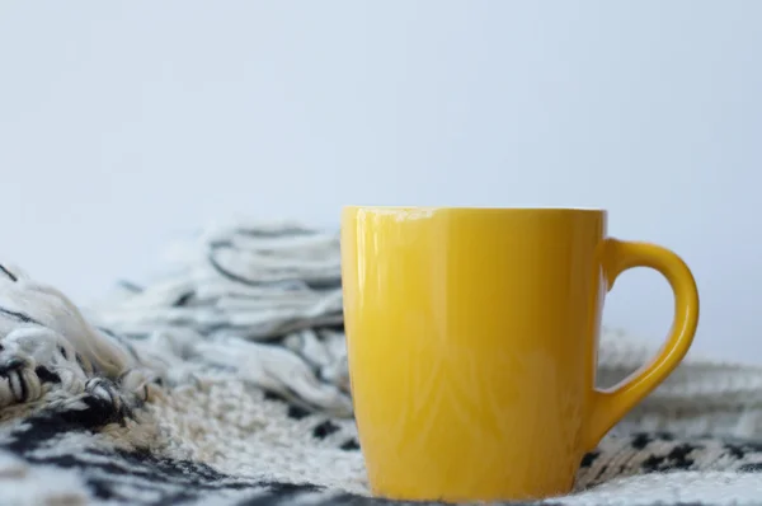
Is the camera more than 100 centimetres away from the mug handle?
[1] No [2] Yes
1
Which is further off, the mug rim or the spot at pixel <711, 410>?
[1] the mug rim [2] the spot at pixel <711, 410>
2
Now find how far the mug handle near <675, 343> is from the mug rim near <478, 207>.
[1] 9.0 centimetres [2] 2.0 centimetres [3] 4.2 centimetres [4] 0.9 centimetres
1
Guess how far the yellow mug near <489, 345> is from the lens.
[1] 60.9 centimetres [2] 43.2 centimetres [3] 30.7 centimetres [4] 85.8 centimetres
2
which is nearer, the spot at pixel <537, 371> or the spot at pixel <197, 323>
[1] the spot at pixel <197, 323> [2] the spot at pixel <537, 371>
2
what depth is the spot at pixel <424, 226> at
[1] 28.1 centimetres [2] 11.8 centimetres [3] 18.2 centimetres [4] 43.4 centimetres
4
